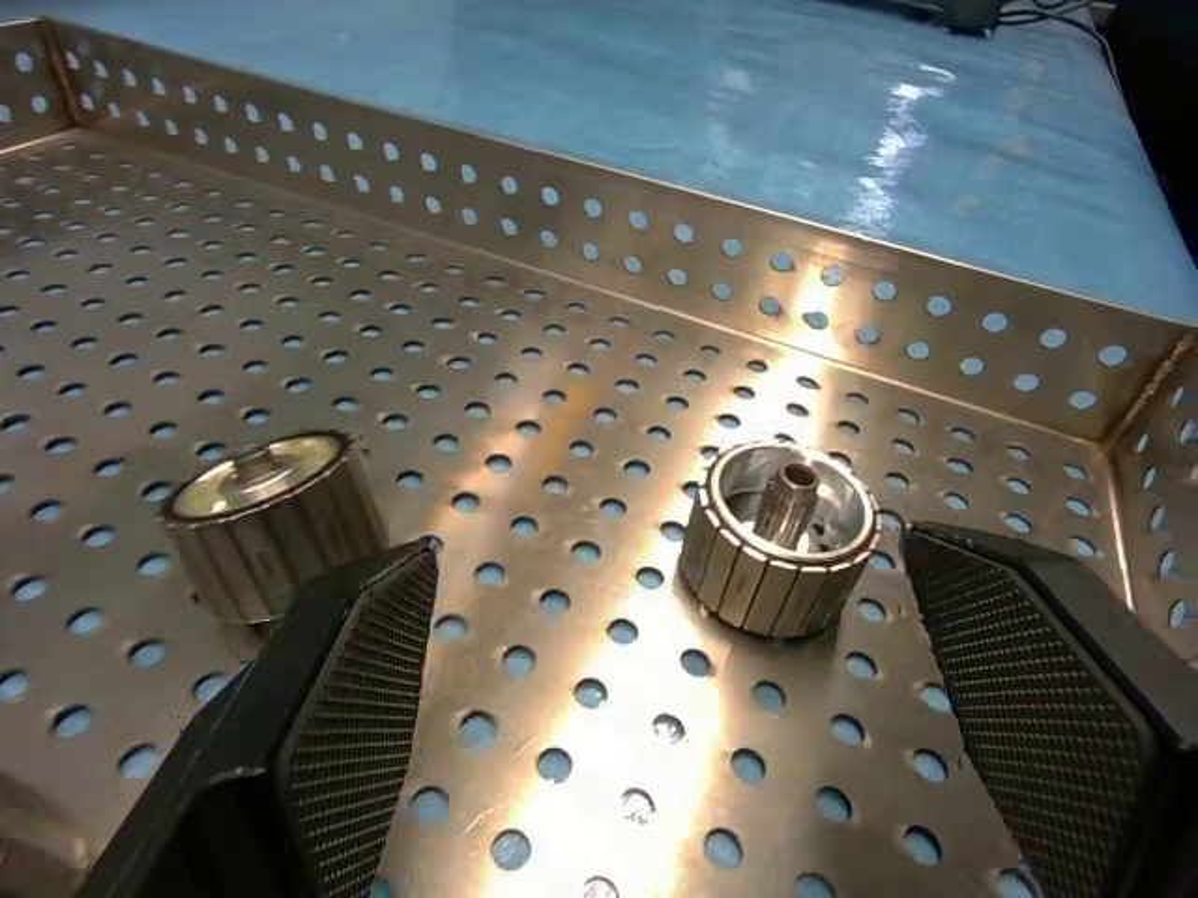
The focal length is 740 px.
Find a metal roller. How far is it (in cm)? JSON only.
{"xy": [779, 541], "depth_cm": 15.0}
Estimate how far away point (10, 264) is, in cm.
22.5
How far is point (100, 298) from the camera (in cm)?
21.7
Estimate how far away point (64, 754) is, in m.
0.126
